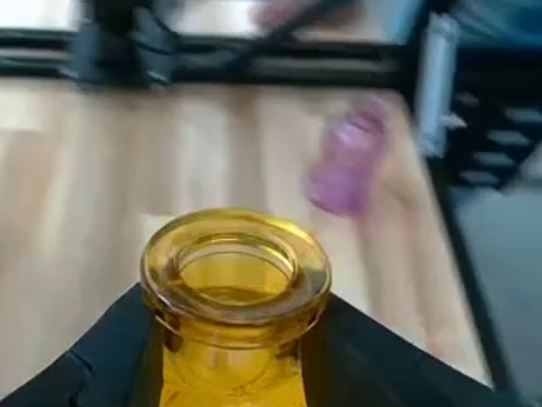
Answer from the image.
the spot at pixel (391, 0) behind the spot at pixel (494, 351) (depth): 13.1 centimeters.
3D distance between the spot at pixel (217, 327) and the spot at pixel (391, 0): 65.0 centimeters.
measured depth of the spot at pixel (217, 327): 8.2 centimeters.
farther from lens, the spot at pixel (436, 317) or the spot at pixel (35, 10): The spot at pixel (35, 10).
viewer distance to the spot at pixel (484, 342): 53.5 centimeters.
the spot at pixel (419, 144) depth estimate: 68.2 centimeters.
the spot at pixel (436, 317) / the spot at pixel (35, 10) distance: 63.5 centimeters.
